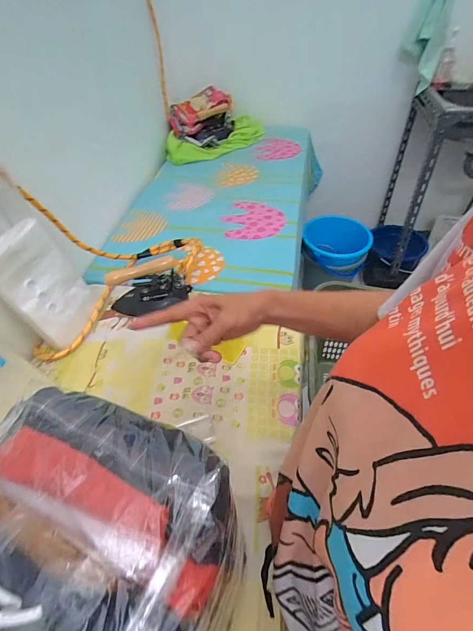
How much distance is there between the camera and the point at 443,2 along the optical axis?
134.8 cm

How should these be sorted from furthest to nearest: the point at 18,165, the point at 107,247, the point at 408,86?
the point at 408,86 → the point at 18,165 → the point at 107,247

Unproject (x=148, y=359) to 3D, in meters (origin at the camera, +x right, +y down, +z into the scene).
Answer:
(-0.196, 0.097, 0.736)

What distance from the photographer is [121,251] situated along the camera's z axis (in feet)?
3.363

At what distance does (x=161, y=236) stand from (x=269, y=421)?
70.1cm

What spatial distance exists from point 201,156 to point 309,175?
584mm

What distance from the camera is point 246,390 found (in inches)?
26.12

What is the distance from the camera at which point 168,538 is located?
0.228m

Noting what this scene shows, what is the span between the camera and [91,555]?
0.715ft

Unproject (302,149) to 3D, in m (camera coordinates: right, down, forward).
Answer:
(0.299, -0.748, 1.485)

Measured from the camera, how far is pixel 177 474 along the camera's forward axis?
25.2 centimetres

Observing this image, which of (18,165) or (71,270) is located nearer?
(71,270)

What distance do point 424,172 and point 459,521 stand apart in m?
1.537

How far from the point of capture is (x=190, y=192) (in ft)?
4.205

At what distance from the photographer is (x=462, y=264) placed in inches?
9.82

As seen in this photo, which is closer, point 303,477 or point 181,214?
point 303,477

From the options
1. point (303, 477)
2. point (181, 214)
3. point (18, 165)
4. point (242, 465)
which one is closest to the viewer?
point (303, 477)

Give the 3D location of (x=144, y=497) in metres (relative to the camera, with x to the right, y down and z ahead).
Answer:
(-0.067, 0.133, 0.240)

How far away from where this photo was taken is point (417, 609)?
168mm

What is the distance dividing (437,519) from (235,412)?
0.487 metres

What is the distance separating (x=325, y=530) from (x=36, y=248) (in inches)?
27.51

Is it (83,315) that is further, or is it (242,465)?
(83,315)

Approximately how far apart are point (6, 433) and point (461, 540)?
1.073 ft
